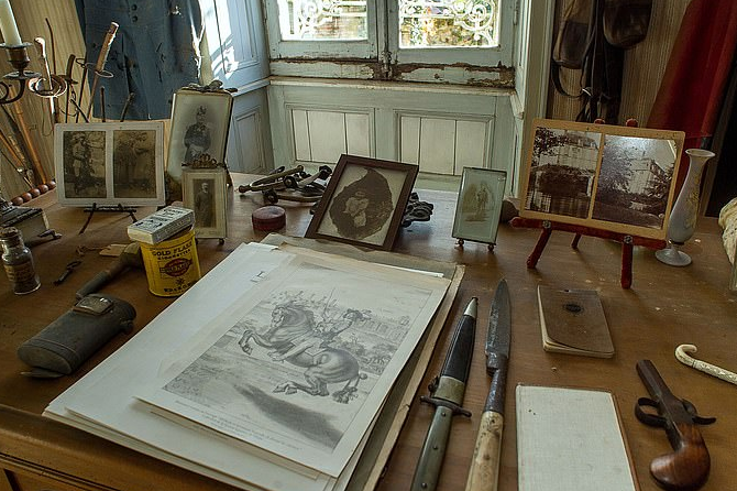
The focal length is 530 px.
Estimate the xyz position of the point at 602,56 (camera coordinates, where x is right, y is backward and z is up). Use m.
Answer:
(0.82, -1.87, 0.67)

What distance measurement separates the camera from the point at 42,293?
98 centimetres

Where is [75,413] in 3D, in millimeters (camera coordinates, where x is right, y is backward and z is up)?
(-374, -670, -214)

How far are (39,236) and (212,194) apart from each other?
1.37ft

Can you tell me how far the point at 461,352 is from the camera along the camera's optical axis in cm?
76

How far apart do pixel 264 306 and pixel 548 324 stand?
45 centimetres

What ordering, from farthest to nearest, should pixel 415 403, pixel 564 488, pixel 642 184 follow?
1. pixel 642 184
2. pixel 415 403
3. pixel 564 488

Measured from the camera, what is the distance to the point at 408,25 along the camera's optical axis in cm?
279

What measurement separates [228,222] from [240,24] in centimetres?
206

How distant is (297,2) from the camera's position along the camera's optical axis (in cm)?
294

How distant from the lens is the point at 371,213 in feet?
3.46

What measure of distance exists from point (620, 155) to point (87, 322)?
3.01ft

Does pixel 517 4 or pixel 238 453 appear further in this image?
pixel 517 4

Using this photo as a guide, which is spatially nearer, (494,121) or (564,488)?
(564,488)

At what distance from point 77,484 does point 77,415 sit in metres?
0.14

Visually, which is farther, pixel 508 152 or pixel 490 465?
pixel 508 152

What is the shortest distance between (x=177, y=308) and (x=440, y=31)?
7.69 feet

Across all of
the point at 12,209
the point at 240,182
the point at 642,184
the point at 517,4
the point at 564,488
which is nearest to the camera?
the point at 564,488

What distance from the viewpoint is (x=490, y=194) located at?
105 cm

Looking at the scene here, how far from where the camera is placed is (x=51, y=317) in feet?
2.97

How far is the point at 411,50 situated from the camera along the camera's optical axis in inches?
111

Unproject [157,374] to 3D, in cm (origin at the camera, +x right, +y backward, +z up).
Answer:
(-29, -72, -18)

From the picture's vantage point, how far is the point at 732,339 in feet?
2.59
